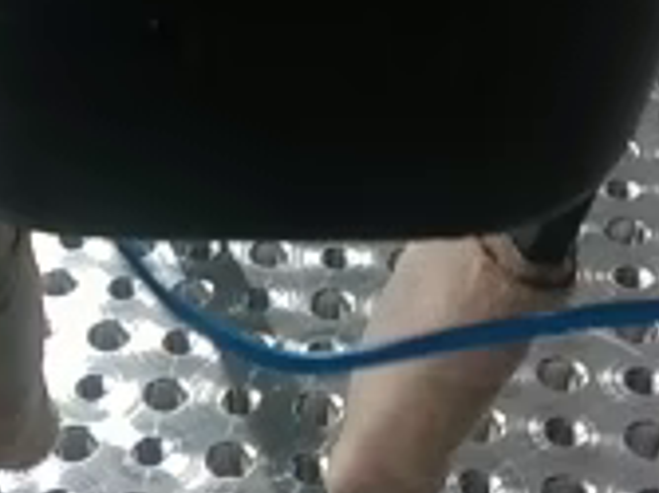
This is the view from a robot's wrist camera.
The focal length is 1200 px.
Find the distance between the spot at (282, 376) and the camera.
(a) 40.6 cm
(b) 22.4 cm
b
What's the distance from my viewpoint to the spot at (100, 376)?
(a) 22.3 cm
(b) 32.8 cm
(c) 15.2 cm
a
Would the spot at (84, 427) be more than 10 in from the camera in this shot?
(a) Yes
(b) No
b
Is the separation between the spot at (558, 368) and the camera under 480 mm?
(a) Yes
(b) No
a
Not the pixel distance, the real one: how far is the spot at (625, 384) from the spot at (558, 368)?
1.2 cm
